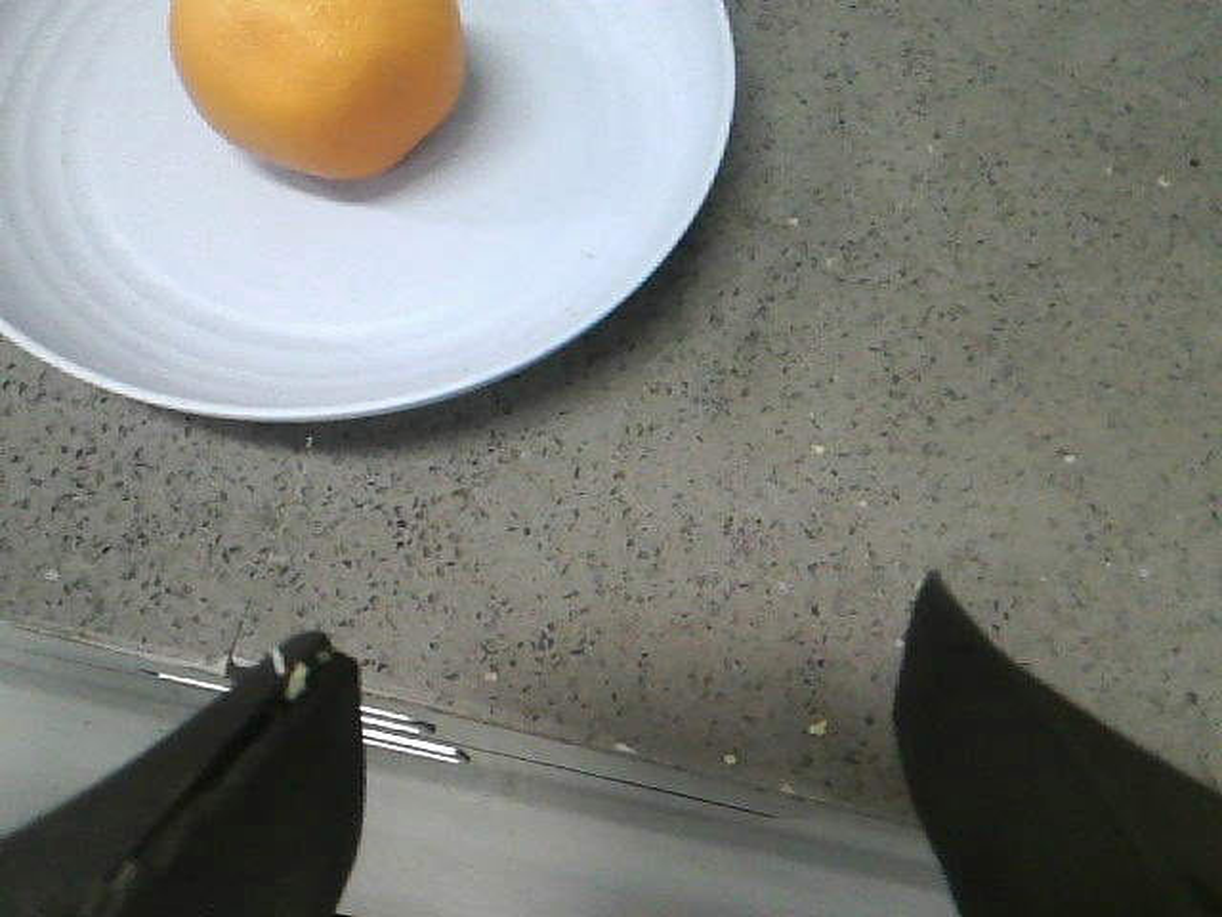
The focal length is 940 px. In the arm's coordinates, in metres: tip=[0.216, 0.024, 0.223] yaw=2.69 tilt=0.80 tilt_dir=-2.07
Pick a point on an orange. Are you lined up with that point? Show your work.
Orange: pixel (329, 86)
Going straight down, the gripper lands at: (608, 785)
Error right in the picture ≈ -0.067 m
Error up in the picture ≈ 0.157 m
Picture right, in the arm's axes = (cos(yaw), sin(yaw)) = (cos(2.69), sin(2.69)) = (-0.900, 0.436)
Picture up, in the arm's axes = (-sin(yaw), cos(yaw)) = (-0.436, -0.900)
Move = error right × picture right + error up × picture up = -0.067 × (-0.900, 0.436) + 0.157 × (-0.436, -0.900) = (-0.008, -0.171) m
Target = tip + move = (0.216, 0.024) + (-0.008, -0.171) = (0.208, -0.147) m
Length of the move = √((-0.008)² + (-0.171)²) = 0.171 m
Lined up (within 0.02 m)? 0.171 ≥ 0.02, so no
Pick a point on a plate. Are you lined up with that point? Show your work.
Plate: pixel (197, 277)
Going straight down, the gripper lands at: (608, 785)
Error right in the picture ≈ -0.113 m
Error up in the picture ≈ 0.134 m
Picture right, in the arm's axes = (cos(yaw), sin(yaw)) = (cos(2.69), sin(2.69)) = (-0.900, 0.436)
Picture up, in the arm's axes = (-sin(yaw), cos(yaw)) = (-0.436, -0.900)
Move = error right × picture right + error up × picture up = -0.113 × (-0.900, 0.436) + 0.134 × (-0.436, -0.900) = (0.043, -0.170) m
Target = tip + move = (0.216, 0.024) + (0.043, -0.170) = (0.259, -0.146) m
Length of the move = √(0.043² + (-0.170)²) = 0.175 m
Lined up (within 0.02 m)? 0.175 ≥ 0.02, so no
